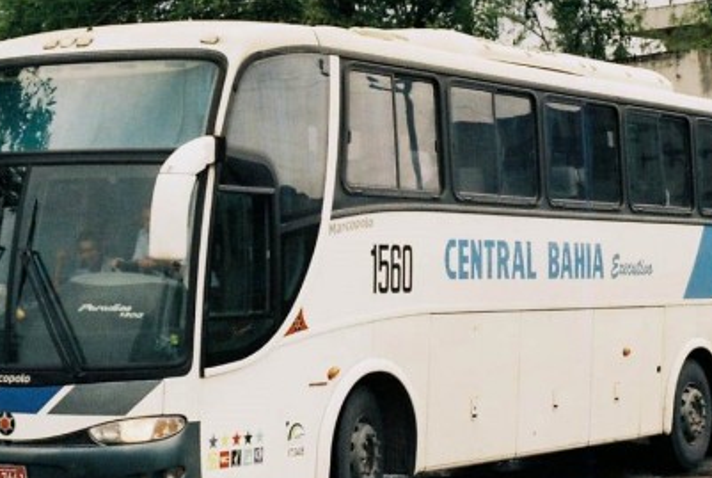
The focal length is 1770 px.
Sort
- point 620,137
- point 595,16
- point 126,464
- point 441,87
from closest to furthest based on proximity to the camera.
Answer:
point 126,464, point 441,87, point 620,137, point 595,16

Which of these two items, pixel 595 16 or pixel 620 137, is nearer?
pixel 620 137

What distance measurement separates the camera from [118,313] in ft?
35.1

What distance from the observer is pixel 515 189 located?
561 inches

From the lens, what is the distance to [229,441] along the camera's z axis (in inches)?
434

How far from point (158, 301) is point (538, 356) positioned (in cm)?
470

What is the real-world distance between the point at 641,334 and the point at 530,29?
26427 millimetres

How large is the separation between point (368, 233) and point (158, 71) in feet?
6.75

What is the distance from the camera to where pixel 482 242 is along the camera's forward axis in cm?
1378

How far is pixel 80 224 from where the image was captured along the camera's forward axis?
427 inches

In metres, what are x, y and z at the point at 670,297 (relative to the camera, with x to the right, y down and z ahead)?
(2.94, 0.55, 16.62)

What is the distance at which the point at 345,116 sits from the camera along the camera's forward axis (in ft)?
40.4

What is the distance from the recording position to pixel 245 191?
11.3 meters

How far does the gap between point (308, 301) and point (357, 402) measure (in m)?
1.01

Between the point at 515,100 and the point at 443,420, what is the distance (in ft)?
9.21

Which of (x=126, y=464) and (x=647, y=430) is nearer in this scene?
(x=126, y=464)

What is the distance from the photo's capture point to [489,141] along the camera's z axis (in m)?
14.0

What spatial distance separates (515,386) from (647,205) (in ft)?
9.35

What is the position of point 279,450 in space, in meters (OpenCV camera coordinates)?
(-0.49, 1.37, 11.45)

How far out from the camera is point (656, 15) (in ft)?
242

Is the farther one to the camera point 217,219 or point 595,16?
point 595,16

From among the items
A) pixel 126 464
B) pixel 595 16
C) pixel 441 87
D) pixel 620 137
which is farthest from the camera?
pixel 595 16

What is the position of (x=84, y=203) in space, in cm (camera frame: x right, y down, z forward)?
(-167, -22, 1092)
